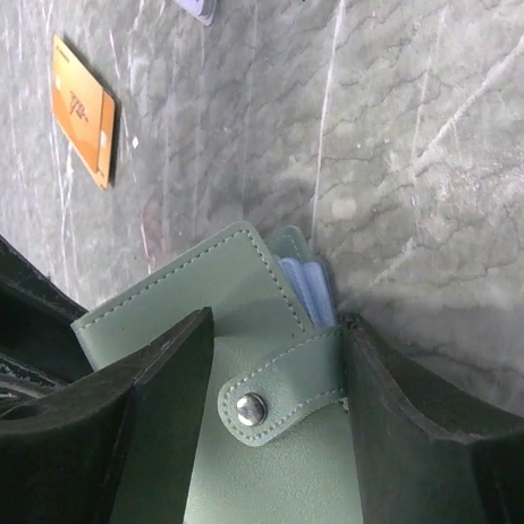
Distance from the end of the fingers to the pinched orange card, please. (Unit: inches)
~8.5 in

